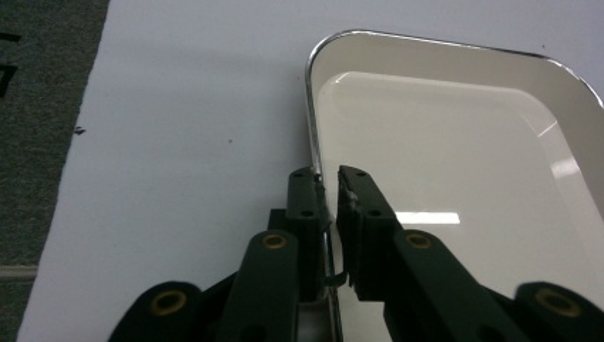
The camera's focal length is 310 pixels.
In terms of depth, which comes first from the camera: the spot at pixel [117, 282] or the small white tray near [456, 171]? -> the spot at pixel [117, 282]
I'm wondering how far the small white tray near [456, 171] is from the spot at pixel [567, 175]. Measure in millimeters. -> They're about 70 millimeters apart.
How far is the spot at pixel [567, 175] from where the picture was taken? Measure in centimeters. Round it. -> Roughly 16 centimeters.
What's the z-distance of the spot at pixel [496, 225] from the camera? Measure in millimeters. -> Somewhere near 139 millimeters.
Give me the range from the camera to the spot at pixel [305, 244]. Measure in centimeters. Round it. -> I'd say 7 centimeters.
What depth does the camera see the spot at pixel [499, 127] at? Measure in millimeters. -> Somewhere near 167 millimeters.
